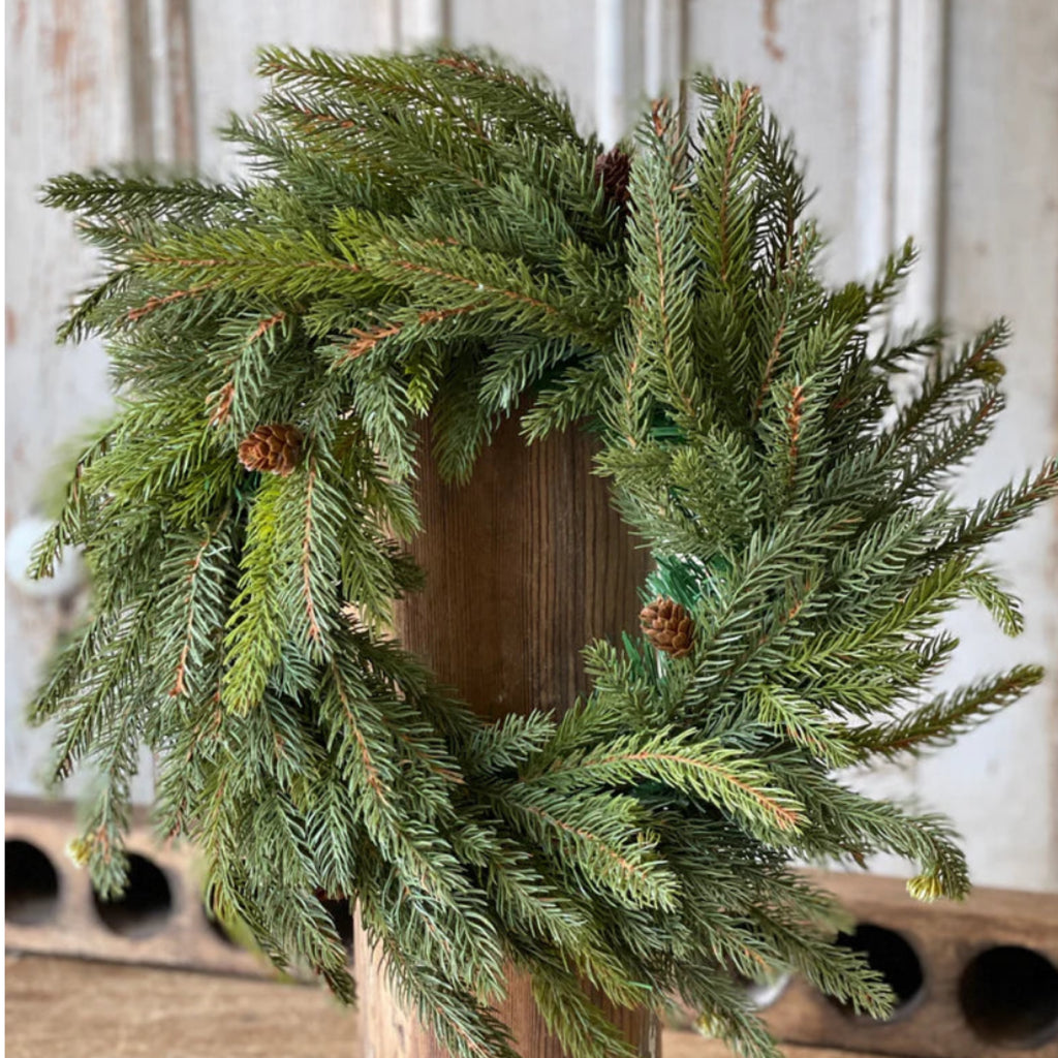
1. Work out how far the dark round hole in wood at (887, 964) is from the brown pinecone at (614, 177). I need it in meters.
0.60 m
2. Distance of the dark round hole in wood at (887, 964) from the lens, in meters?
About 1.24 m from the camera.
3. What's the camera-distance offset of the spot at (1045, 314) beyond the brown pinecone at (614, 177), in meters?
Around 0.55 m deeper.
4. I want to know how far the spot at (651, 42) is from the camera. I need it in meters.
Somewhere near 1.48 m.
